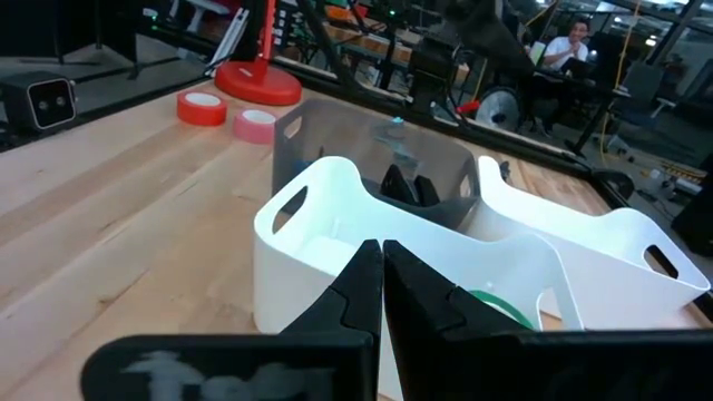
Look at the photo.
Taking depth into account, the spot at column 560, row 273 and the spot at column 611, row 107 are 438.8 centimeters apart.
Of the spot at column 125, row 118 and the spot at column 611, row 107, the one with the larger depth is the spot at column 611, row 107.
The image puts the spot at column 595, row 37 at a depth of 330.5 centimeters.
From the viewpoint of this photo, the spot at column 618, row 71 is 340.2 centimeters away.
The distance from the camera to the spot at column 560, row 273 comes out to 25.0 centimeters.
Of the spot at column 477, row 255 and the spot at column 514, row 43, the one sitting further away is the spot at column 514, row 43.
